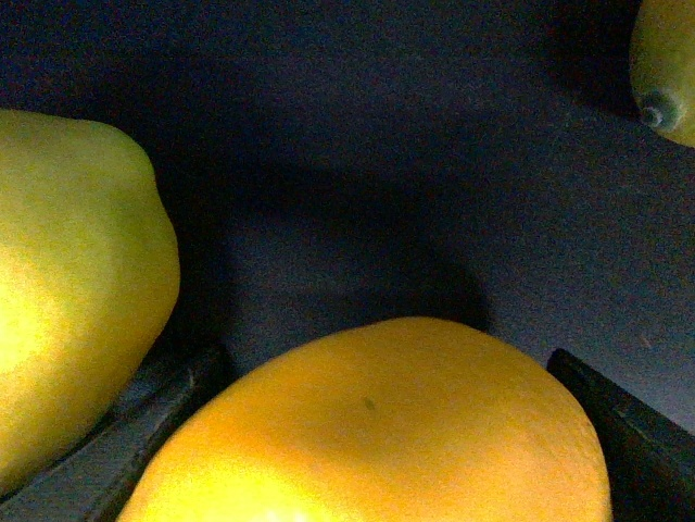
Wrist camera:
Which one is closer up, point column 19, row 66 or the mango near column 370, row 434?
The closer one is the mango near column 370, row 434.
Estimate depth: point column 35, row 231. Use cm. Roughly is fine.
Close to 7 centimeters.
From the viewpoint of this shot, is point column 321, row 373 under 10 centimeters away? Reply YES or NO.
YES
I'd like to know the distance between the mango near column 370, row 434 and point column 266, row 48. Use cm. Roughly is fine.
Around 10 centimeters.
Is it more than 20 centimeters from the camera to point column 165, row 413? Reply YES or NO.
NO
